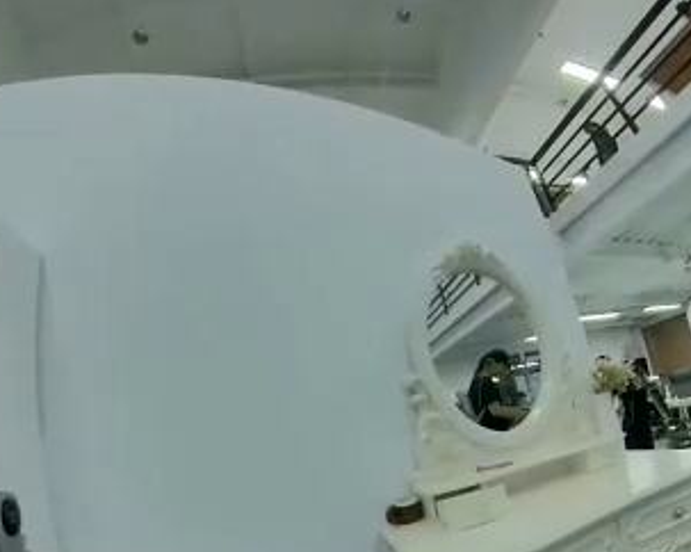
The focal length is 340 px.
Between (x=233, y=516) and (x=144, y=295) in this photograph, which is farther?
(x=144, y=295)

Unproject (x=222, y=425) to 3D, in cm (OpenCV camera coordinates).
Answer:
(-35.7, 40.1, 88.1)

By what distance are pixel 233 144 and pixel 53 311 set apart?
86.7 cm

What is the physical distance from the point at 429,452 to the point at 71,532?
44.04 inches

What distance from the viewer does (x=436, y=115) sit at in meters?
4.70

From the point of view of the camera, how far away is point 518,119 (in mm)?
4626

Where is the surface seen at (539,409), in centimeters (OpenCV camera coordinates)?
(66.0, 41.1, 99.9)

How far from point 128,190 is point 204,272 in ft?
1.58

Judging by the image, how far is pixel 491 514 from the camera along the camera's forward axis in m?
0.63

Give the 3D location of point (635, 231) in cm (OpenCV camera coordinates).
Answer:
(300.7, -69.6, 315.6)

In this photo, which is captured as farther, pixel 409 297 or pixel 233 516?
pixel 409 297

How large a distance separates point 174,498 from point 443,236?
1239 millimetres

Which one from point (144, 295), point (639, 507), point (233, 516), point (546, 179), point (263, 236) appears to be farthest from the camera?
point (546, 179)

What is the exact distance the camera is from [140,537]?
69.4 centimetres

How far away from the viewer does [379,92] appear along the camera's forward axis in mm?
4629

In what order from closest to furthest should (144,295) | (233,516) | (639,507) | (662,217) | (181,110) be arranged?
(639,507), (233,516), (144,295), (181,110), (662,217)

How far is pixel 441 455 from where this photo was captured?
0.89 metres

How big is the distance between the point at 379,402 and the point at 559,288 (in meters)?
0.88

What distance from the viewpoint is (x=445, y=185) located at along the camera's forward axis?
1411 millimetres

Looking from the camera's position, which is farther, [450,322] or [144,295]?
[450,322]

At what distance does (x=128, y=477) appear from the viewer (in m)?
0.77

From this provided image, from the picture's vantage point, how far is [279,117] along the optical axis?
4.791 feet

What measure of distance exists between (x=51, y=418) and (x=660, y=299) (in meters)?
6.61
